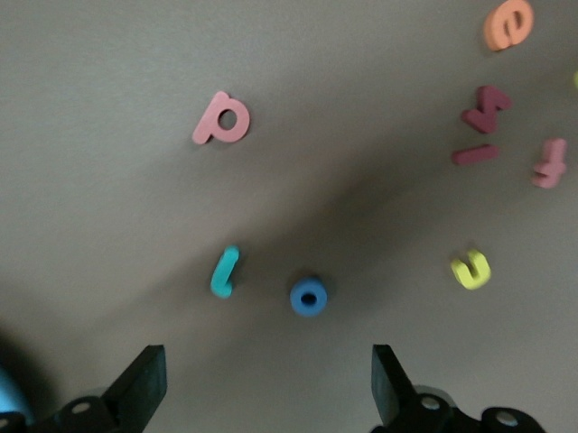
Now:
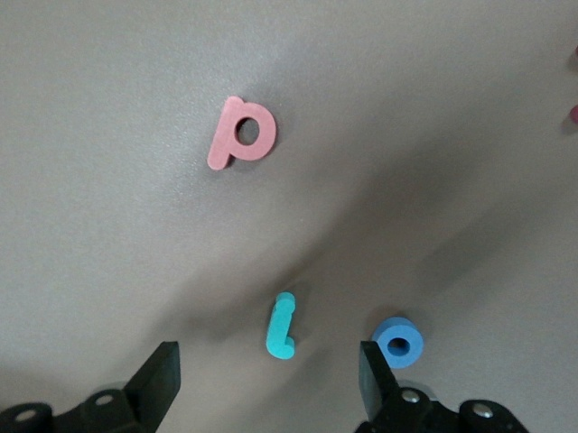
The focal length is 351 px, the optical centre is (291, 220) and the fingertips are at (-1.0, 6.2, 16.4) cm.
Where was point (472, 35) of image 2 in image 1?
[398, 86]
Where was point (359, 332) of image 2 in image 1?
[283, 284]
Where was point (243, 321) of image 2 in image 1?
[196, 263]
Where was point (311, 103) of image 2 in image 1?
[278, 108]
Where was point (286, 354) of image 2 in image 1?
[225, 293]
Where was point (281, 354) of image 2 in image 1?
[220, 293]
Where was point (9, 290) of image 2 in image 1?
out of view
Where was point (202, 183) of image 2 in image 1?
[184, 151]
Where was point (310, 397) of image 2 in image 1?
[237, 330]
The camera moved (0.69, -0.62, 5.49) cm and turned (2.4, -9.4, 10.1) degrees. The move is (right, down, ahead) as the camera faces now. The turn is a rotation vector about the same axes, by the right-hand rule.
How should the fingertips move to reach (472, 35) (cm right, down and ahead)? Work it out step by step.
Same point in image 1: (398, 86)
Lens distortion: small
Without the rotation = (398, 86) rotated by (-2.4, 9.4, -10.1) degrees = (436, 73)
Parallax in y = 73 - 35 = 38 px
Pixels from centre = 73 - 220 = -147 px
Depth = (focal length * move down - pixels from centre * move ahead) / parallax = (351 * (-0.62) - (-147) * 5.49) / 38 = (-217.62 - (-807.03)) / 38 = 589.41 / 38 = 15.5 cm
Right of the camera: about 8.1 cm
Down from the camera: about -8.3 cm
Offset = (right, down, depth) - fingertips = (8.1, -8.3, 15.5) - (-1.0, 6.2, 16.4) = (9.1, -14.5, -0.9) cm
If I closed now, would that point be between the fingertips? no
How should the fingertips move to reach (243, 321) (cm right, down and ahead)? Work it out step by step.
Same point in image 1: (196, 263)
Lens distortion: small
Without the rotation = (196, 263) rotated by (-2.4, 9.4, -10.1) degrees = (265, 287)
Parallax in y = 287 - 321 = -34 px
Pixels from centre = 287 - 220 = 67 px
Depth = (focal length * move down - pixels from centre * move ahead) / parallax = (351 * (-0.62) - 67 * 5.49) / (-34) = (-217.62 - 367.83) / (-34) = -585.45 / (-34) = 17.2 cm
Right of the camera = (x - centre x) * depth / focal length = (243 - 291) * 17.2 / 351 = -2.4 cm
Down from the camera = (y - centre y) * depth / focal length = (321 - 220) * 17.2 / 351 = 4.9 cm
Offset = (right, down, depth) - fingertips = (-2.4, 4.9, 17.2) - (-1.0, 6.2, 16.4) = (-1.4, -1.3, 0.8) cm
If I closed now, would that point be between the fingertips? maybe
